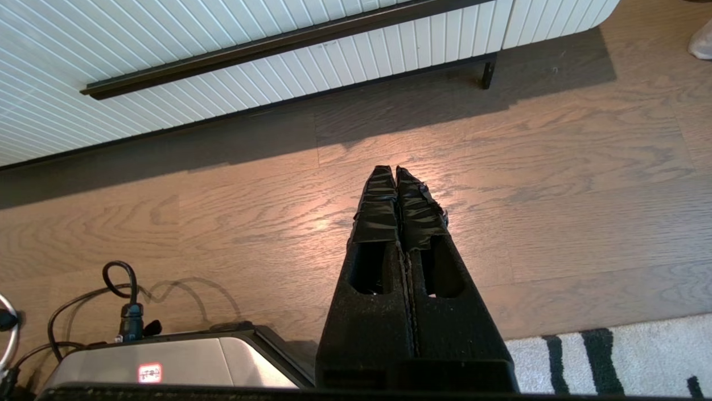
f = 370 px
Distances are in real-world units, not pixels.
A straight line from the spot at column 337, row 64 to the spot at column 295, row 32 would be 9.3 centimetres long.
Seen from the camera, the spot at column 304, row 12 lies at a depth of 43.1 centimetres.
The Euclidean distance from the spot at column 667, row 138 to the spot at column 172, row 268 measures 91.2 centimetres.
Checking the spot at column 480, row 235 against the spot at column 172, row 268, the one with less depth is the spot at column 480, row 235.
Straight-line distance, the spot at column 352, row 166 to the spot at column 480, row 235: 25.8 centimetres.
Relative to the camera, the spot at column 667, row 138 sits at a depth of 58.1 centimetres.
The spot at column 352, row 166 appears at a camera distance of 68.5 centimetres.
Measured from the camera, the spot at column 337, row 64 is 53.4 centimetres away.
